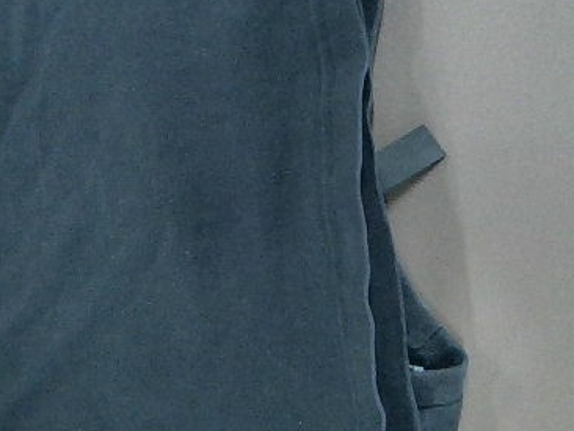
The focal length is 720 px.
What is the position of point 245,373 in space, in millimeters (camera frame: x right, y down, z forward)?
(-18, 70, 318)

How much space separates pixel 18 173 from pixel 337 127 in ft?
0.58

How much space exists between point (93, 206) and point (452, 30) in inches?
7.25

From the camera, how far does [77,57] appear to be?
0.36 metres

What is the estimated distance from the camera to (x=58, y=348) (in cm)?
35.9

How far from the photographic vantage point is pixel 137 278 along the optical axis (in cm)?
34.3

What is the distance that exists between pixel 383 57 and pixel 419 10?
23mm

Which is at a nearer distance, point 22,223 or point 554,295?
point 554,295

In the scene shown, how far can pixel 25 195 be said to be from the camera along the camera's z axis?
14.59 inches

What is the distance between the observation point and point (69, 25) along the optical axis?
362mm

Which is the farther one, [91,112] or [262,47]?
[91,112]

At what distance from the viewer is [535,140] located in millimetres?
283

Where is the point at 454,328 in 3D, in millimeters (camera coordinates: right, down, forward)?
(67, 45, 293)

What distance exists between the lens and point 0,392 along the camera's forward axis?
1.222 feet

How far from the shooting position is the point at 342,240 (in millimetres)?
297

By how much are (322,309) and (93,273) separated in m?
0.12

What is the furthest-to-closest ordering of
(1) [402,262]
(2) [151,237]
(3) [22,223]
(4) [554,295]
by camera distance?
(3) [22,223] > (2) [151,237] > (1) [402,262] > (4) [554,295]

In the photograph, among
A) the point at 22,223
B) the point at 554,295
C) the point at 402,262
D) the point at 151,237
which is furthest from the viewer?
the point at 22,223

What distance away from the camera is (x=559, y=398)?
27.7 cm

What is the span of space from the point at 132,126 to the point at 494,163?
0.17 metres

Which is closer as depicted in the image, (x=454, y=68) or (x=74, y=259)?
(x=454, y=68)

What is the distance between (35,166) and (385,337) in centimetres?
20.0

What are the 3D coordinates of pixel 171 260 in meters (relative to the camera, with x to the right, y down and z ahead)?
(-0.054, 0.021, 0.335)
